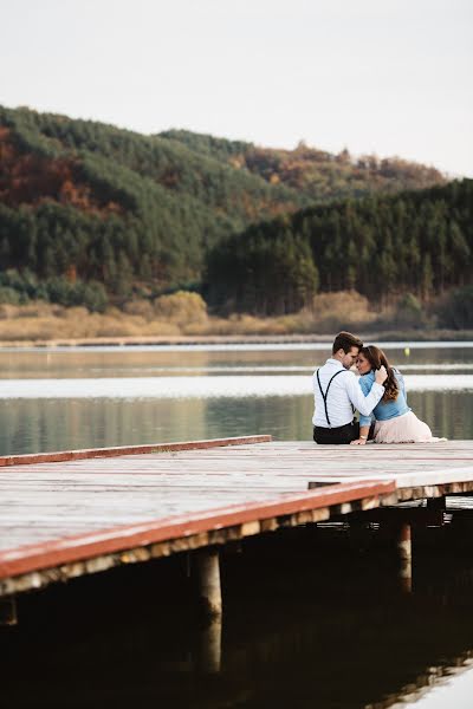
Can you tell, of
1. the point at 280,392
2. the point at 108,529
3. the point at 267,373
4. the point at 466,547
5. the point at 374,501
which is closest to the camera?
the point at 108,529

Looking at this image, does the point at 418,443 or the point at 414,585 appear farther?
the point at 418,443

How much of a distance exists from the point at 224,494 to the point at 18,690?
232 centimetres

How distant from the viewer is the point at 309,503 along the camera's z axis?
386 inches

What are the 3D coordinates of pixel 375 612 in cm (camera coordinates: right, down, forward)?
(105, 195, 1102)

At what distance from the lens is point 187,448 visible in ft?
48.8

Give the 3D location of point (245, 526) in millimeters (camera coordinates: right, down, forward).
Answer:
(56, 1094, 9273)

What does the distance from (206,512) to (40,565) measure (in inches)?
65.1

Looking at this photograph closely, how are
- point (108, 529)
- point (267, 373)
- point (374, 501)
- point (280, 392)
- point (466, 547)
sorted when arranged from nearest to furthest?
point (108, 529), point (374, 501), point (466, 547), point (280, 392), point (267, 373)

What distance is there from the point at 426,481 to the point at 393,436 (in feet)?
10.7

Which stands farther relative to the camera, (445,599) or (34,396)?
(34,396)

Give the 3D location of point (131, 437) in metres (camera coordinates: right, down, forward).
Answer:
(-1.97, 1.57, 27.53)

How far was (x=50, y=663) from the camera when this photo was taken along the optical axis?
9.24m

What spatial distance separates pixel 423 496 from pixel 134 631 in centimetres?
254

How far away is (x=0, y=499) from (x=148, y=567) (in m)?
1.98

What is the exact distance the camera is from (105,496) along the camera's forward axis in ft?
33.7

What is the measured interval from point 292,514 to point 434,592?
248cm

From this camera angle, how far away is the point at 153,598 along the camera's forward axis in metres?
11.3

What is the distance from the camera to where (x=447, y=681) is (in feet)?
30.3

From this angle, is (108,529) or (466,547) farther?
(466,547)

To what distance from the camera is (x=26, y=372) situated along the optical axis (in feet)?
209

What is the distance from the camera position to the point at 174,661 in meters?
9.45

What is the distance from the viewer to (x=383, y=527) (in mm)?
12125
